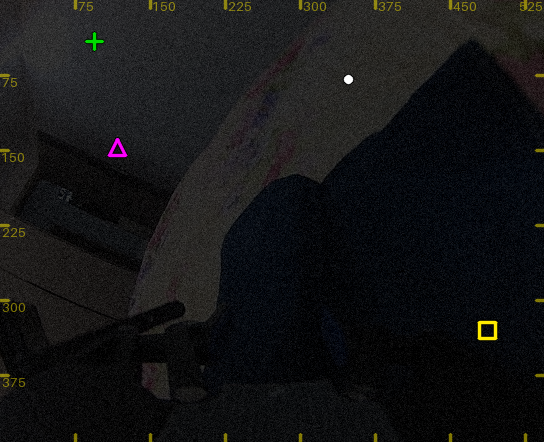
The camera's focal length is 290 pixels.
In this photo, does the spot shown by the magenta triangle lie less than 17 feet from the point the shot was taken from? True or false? true
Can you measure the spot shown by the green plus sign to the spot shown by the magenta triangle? 3.6 feet
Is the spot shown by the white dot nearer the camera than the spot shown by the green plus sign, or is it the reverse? the spot shown by the white dot
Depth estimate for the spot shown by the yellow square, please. 0.3 feet
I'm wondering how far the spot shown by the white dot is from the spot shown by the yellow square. 1.2 feet
